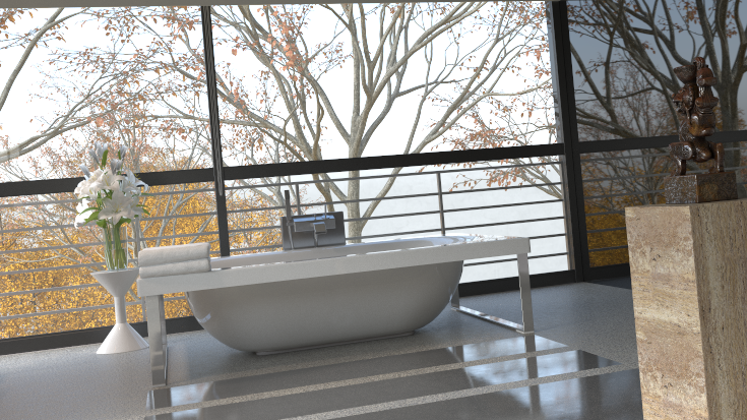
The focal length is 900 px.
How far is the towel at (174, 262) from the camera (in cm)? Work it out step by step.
Opposite edges: (138, 264), (209, 256)
Actual span: about 34.5 cm
Span in the image = sqrt((209 - 138)^2 + (264 - 256)^2) = 71 px
Depth = focal length * actual span / span in the image = 900 * 34.5 / 71 = 437.3 cm
